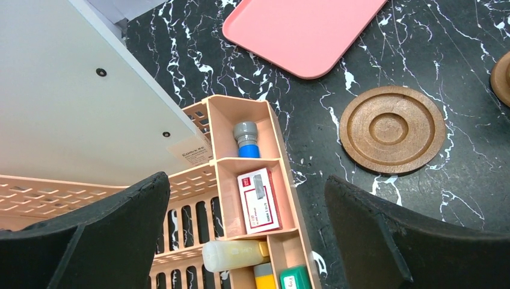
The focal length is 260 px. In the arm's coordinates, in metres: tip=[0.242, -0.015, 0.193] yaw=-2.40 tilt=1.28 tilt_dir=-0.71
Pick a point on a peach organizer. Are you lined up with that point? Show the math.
Peach organizer: at (237, 102)
Where the gripper would land, going straight down: (294, 210)
Gap right in the image ≈ -0.060 m
Gap up in the image ≈ 0.134 m
Image right, in the arm's axes = (cos(yaw), sin(yaw)) = (cos(-2.40), sin(-2.40)) = (-0.737, -0.675)
Image up, in the arm's axes = (-sin(yaw), cos(yaw)) = (0.675, -0.737)
Move = gap right · image right + gap up · image up = -0.060 · (-0.737, -0.675) + 0.134 · (0.675, -0.737) = (0.135, -0.058) m
Goal = tip + move = (0.242, -0.015) + (0.135, -0.058) = (0.377, -0.073) m
Distance to move = √(0.135² + (-0.058)²) = 0.147 m
Lined up (within 0.02 m)? 0.147 ≥ 0.02, so no
